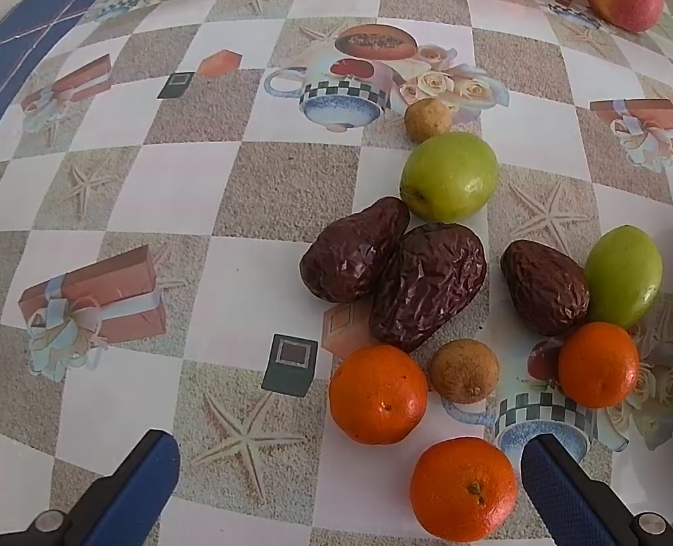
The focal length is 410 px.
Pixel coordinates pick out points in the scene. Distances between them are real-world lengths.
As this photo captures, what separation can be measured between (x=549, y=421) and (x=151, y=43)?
352mm

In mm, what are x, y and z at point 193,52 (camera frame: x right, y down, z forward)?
(-100, -158, 249)

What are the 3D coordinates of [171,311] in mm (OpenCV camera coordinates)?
(-75, 17, 177)

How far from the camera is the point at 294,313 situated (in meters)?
0.17

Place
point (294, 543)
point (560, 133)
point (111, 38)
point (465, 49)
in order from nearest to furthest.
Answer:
point (294, 543), point (560, 133), point (465, 49), point (111, 38)

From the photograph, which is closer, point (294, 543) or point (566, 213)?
point (294, 543)

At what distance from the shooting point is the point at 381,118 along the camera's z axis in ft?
0.70

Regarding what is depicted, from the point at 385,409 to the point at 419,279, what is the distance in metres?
0.05

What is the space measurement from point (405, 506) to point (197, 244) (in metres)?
0.15

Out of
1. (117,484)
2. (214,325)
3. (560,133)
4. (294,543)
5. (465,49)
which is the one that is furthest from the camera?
(465,49)

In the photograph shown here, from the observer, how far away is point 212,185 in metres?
0.20

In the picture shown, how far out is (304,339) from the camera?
169mm

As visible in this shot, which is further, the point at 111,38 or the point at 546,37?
the point at 111,38

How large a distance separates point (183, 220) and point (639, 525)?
0.21 meters

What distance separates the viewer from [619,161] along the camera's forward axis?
200 millimetres

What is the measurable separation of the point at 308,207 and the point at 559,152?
0.14 meters

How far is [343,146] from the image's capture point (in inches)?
8.22

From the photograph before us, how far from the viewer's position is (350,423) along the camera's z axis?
133 millimetres

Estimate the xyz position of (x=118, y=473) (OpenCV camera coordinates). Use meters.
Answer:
(-0.051, 0.045, 0.077)

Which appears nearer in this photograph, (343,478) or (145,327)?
(343,478)

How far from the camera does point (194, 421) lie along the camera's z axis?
15.7 centimetres

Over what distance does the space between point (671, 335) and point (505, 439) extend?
111 mm

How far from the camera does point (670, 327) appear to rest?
160 millimetres
